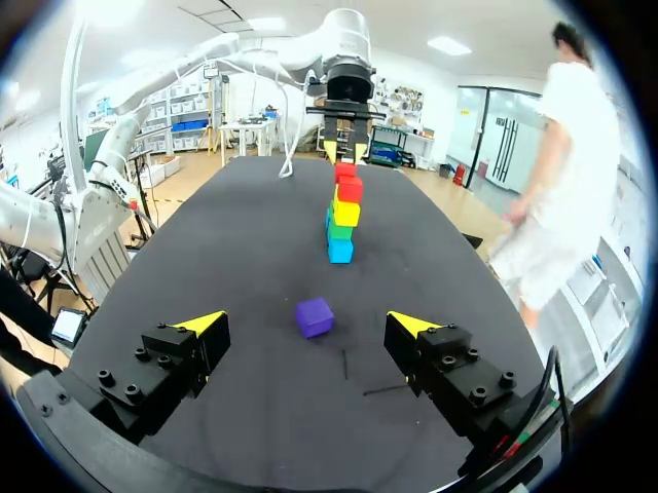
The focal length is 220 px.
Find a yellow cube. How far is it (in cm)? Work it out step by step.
Location: (345, 211)
Edges: (333, 206), (359, 206)
Size in pixels = 359 - 333 = 26 px
True size: about 3.6 cm
Distance from the camera = focal length * true size / size in pixels = 220 * 3.6 / 26 = 30.5 cm
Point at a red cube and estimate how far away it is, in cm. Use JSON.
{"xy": [351, 185], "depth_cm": 28.8}
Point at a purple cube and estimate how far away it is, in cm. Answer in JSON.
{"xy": [314, 313], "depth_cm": 21.3}
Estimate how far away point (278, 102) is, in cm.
361.2
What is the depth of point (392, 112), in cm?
389.9
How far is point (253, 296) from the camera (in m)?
0.260
